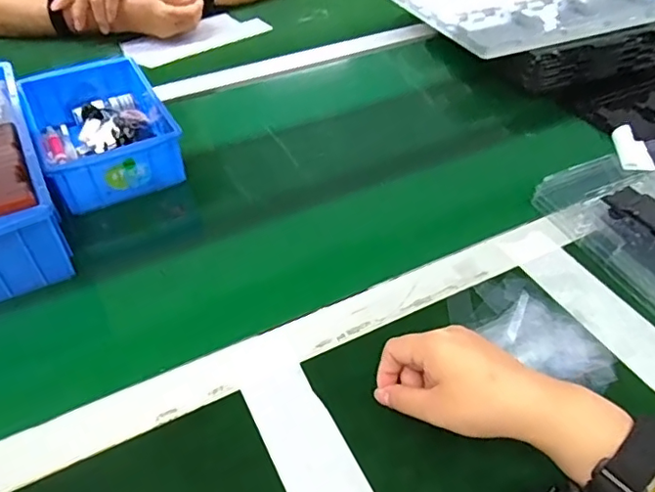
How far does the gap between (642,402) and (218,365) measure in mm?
322

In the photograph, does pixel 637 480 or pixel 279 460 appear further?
pixel 279 460

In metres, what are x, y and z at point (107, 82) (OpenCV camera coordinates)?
(-0.267, -0.197, 0.687)

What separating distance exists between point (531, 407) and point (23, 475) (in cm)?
33.8

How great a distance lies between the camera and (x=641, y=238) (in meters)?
0.497

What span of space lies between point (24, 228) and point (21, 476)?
19.4 centimetres

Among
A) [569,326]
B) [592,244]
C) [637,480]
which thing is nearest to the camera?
[637,480]

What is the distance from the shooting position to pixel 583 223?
518 millimetres

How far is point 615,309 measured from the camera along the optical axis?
464 millimetres

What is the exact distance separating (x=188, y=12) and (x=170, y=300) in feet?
1.448

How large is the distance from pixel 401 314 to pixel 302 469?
0.515ft

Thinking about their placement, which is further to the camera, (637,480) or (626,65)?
(626,65)

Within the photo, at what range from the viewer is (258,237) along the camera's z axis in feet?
2.131

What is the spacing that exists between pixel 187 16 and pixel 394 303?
22.98 inches

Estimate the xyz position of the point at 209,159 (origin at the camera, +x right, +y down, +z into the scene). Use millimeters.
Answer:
(-128, -93, 609)

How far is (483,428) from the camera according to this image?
0.339 metres

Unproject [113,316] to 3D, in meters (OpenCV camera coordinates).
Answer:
(-0.239, 0.080, 0.618)

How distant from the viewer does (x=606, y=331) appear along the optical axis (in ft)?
1.460

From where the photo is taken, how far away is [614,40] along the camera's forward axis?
0.727 meters

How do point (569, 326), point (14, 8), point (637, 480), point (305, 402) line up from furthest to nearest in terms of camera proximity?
point (14, 8) → point (569, 326) → point (305, 402) → point (637, 480)

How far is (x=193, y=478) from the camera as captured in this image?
14.31 inches

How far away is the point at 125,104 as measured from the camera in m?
0.680

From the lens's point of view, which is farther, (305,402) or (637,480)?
(305,402)
